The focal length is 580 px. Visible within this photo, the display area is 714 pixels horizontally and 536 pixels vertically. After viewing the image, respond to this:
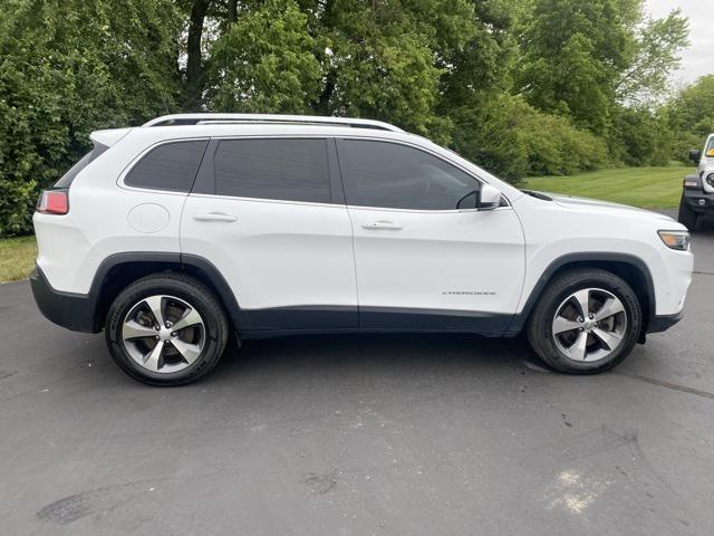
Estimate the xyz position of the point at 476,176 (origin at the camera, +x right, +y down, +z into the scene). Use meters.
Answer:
(0.84, -0.63, 4.03)

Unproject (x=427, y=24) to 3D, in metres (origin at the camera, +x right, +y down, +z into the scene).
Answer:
(1.99, -6.83, 16.19)

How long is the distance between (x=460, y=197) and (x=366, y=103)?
36.0 feet

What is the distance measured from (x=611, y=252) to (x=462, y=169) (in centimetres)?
119

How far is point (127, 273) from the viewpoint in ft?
13.0

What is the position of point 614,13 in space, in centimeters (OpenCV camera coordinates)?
(1652, -1631, 3709)

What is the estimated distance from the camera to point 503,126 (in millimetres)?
22828

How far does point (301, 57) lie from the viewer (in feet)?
40.1

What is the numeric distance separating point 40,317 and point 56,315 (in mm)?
1962

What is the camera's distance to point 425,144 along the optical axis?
13.3ft

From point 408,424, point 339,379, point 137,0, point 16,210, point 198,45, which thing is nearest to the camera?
point 408,424

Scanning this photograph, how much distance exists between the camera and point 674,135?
46656 mm

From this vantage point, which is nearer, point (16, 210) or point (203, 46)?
point (16, 210)

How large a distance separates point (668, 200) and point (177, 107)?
42.8 ft

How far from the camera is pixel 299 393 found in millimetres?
3895

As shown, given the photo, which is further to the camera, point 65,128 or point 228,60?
point 228,60

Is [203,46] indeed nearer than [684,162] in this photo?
Yes

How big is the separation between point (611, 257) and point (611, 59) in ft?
132

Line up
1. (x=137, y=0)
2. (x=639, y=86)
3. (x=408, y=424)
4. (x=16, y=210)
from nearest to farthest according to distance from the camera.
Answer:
(x=408, y=424) → (x=16, y=210) → (x=137, y=0) → (x=639, y=86)

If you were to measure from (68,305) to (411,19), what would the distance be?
1438 cm

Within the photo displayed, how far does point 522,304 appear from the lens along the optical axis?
4035 mm

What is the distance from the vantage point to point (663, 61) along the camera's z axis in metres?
45.4

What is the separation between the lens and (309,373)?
4.23 metres
